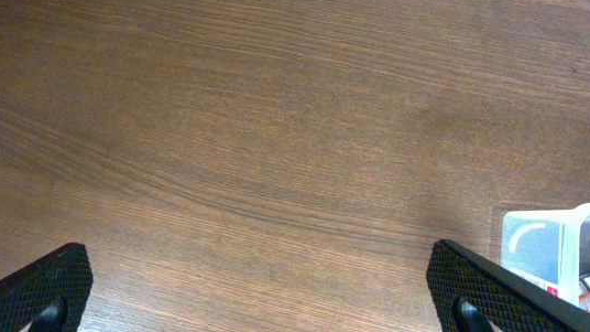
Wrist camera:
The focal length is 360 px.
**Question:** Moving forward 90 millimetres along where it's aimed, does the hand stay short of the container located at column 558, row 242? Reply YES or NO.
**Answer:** YES.

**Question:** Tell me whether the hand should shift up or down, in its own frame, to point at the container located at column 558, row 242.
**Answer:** Down.

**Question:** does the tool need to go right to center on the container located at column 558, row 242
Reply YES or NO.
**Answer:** YES.

